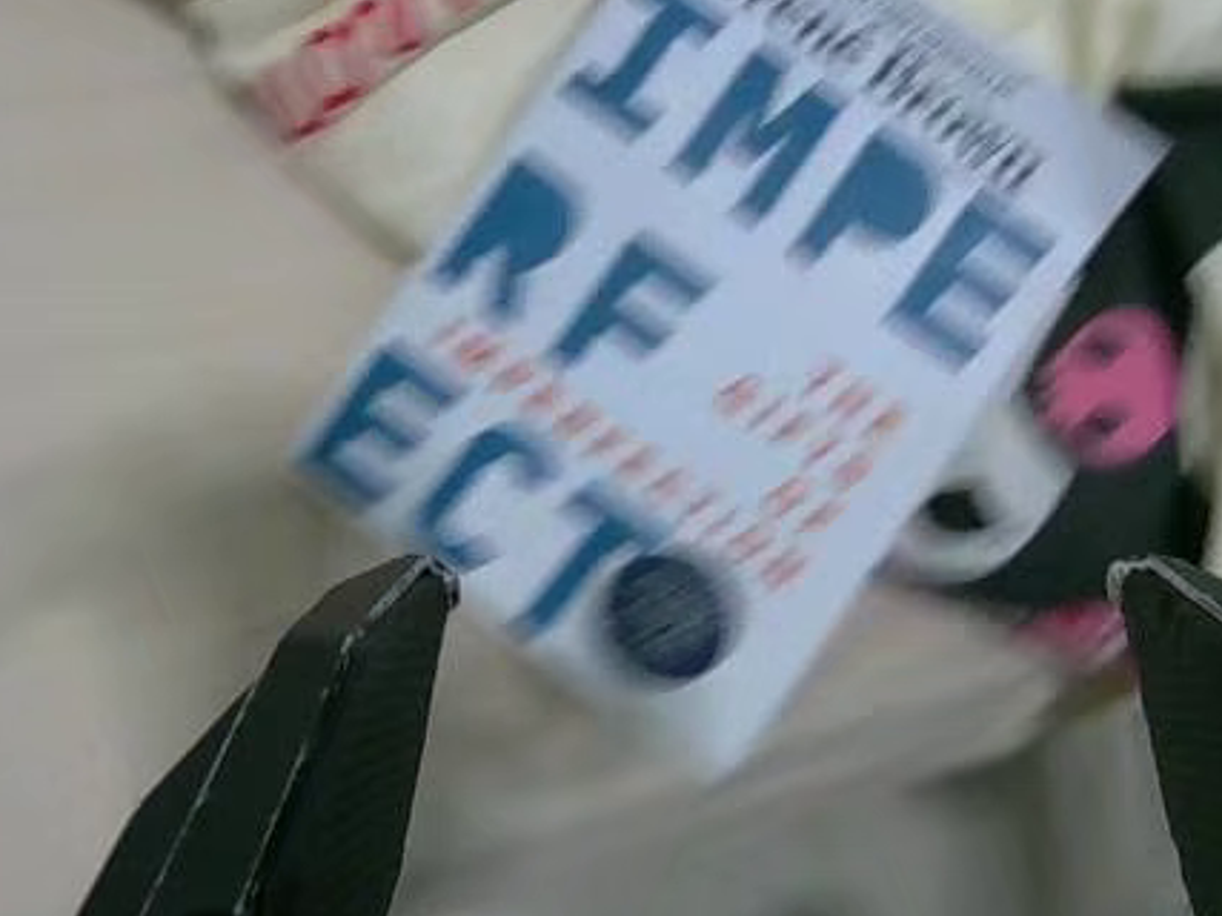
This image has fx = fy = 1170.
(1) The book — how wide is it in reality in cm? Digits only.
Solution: 14.1
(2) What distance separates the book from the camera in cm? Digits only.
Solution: 30.3
